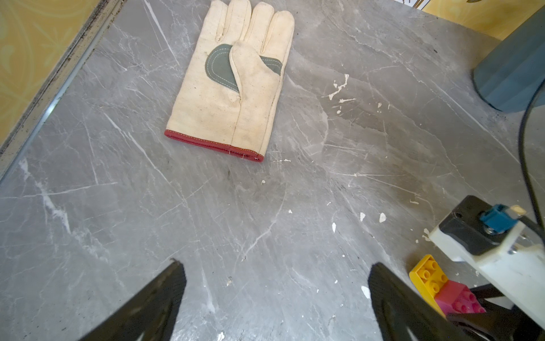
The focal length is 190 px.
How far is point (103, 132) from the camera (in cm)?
23.6
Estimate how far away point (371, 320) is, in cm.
22.3
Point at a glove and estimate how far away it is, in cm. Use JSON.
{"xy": [222, 117], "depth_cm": 25.3}
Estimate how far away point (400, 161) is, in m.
0.290
